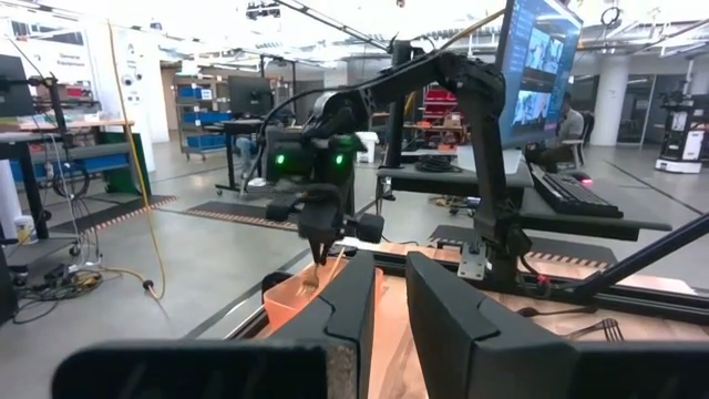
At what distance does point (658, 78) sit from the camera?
512.4 cm

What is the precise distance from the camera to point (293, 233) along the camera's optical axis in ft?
11.130

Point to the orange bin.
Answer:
[300,299]

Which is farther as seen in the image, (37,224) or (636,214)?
(37,224)

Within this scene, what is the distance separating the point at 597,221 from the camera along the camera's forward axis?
3.035 ft

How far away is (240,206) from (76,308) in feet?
6.909

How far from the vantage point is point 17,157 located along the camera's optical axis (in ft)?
8.374

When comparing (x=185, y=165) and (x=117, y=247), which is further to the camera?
(x=185, y=165)

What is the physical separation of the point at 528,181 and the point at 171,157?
19.975ft

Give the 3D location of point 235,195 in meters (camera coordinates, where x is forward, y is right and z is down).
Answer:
(4.578, -1.561, -0.091)

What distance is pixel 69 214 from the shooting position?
3467mm

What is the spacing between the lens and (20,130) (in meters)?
2.574

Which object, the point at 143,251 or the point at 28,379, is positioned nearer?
the point at 28,379

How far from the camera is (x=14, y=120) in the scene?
2.597m

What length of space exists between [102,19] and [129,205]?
2.606 meters

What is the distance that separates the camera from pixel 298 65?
5.714m

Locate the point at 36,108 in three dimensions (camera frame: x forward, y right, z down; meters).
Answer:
(2.668, -2.418, -0.712)

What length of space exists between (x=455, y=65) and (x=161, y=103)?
20.649 feet
